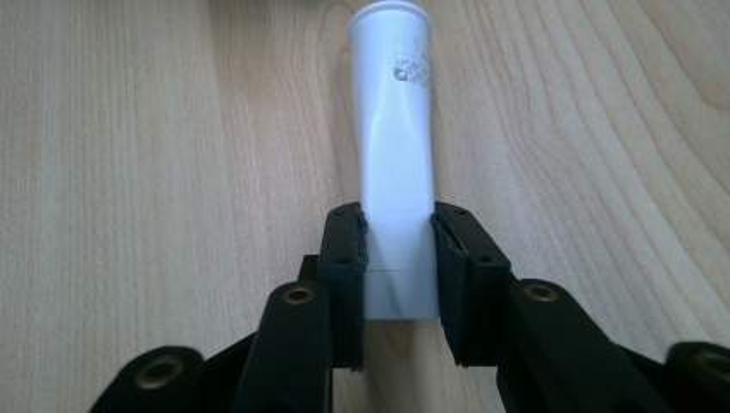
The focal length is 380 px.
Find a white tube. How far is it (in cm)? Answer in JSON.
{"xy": [391, 24], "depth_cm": 8.9}
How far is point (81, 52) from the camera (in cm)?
13.2
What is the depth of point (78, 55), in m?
0.131
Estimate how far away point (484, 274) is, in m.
0.066
